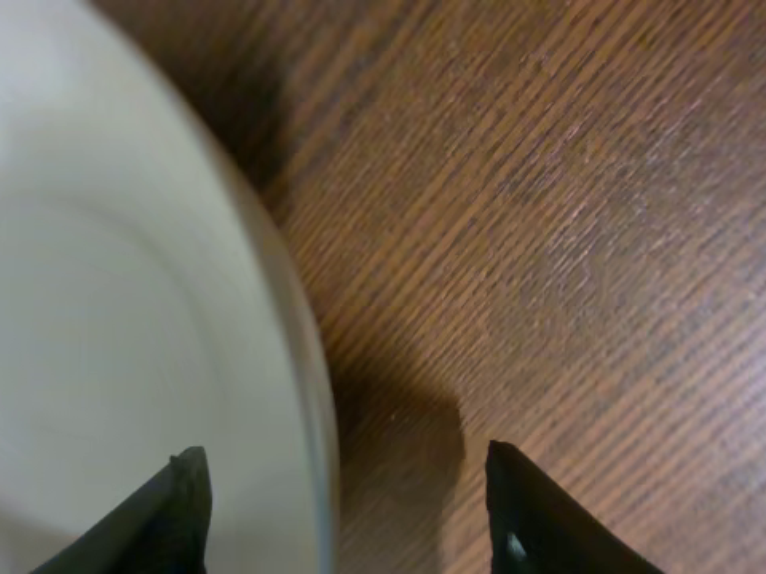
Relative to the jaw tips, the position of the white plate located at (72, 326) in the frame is higher.
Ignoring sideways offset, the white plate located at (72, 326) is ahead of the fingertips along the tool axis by 5.5 cm.
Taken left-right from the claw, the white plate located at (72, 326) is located 7.4 cm left.
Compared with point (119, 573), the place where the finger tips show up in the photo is higher.
